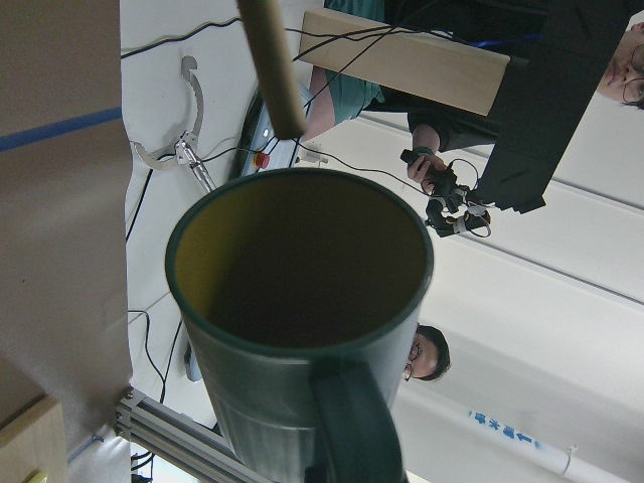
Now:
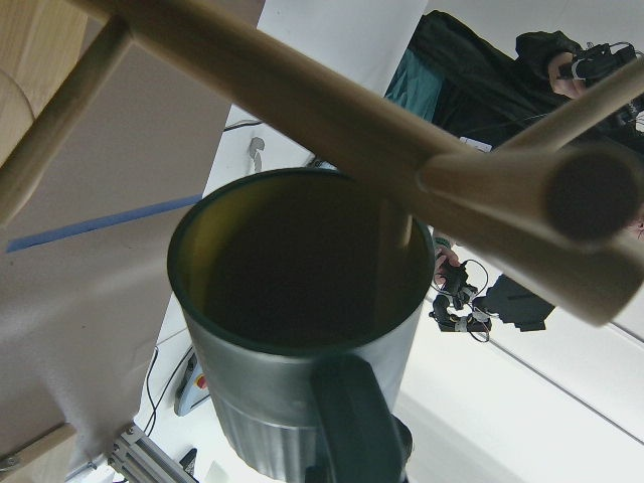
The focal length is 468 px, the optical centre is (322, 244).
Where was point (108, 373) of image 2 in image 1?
[78, 334]
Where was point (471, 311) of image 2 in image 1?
[466, 208]
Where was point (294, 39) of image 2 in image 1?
out of view
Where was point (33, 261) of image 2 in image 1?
out of view
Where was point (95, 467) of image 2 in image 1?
[101, 440]
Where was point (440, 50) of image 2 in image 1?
out of view
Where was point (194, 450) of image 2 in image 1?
hidden
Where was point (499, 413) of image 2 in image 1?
[518, 316]
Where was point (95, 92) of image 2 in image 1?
out of view
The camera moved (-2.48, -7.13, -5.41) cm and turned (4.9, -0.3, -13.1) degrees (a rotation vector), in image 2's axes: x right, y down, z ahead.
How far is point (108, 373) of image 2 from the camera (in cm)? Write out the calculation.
Match in image 1: (78, 334)
Lens distortion: small
With the camera's turn undone = (78, 334) rotated by (-4.9, 0.3, 13.1) degrees = (59, 317)
Shift in y = 317 - 373 = -56 px
Pixels from centre = 317 - 244 = 73 px
Depth = (focal length * move down - pixels from centre * move ahead) / shift = (468 * (-7.13) - 73 * (-5.41)) / (-56) = (-3336.84 - (-394.93)) / (-56) = -2941.91 / (-56) = 52.5 cm
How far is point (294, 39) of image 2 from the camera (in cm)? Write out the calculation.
Match in image 1: out of view, so can't triangulate
Depth: about 64.8 cm
